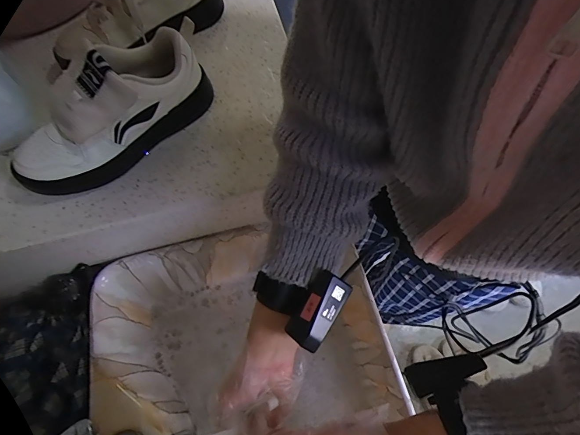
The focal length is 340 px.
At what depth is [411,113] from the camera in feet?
0.84

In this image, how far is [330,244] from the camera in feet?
1.10

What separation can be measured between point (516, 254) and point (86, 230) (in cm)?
45.1

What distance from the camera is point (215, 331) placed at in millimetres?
515

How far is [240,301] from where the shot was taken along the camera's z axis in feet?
1.75

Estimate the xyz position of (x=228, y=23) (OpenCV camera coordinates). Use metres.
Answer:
(-0.099, -0.315, 0.563)

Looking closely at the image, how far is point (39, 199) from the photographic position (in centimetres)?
42.7

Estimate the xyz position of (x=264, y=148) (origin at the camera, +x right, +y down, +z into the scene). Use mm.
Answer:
(-33, -90, 451)

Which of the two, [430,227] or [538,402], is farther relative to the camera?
[430,227]

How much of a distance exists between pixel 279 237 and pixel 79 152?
25.6 cm

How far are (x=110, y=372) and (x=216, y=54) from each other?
46.6cm

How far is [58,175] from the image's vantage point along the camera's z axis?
0.40 metres

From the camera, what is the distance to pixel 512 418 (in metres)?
0.26

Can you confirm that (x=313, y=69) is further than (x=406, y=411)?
No

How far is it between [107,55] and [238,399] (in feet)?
1.32

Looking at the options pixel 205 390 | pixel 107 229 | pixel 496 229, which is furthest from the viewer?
pixel 205 390

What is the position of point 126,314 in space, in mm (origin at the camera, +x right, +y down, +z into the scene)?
(-233, 139, 490)

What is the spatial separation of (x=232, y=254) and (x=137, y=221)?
0.480 feet

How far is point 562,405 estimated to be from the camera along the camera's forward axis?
0.781ft

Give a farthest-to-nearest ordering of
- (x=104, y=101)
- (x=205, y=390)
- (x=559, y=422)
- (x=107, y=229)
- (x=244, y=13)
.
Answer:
(x=244, y=13) > (x=205, y=390) > (x=107, y=229) > (x=104, y=101) > (x=559, y=422)

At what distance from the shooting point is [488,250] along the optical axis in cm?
31.4

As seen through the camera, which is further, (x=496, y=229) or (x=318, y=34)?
(x=496, y=229)

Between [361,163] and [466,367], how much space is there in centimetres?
21.0
